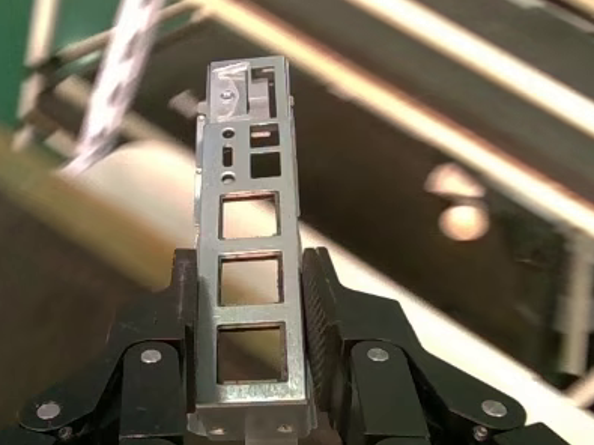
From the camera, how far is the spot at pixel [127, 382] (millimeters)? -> roughly 109mm
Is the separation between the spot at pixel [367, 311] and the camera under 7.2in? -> yes
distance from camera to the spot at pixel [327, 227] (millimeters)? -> roughly 1195mm
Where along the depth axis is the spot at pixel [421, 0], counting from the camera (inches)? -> roughly 42.5in
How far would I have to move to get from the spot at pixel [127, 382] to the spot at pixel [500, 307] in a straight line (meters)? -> roughly 1.261m
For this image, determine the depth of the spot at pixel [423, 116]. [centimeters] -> roughly 92.7cm
